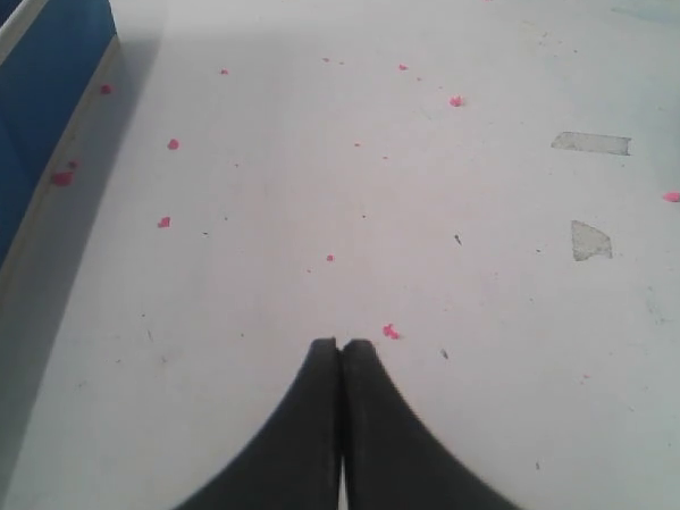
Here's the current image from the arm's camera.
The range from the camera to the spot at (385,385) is 4 inches.
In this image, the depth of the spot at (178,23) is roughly 19 inches.
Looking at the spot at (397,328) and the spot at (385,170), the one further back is the spot at (385,170).
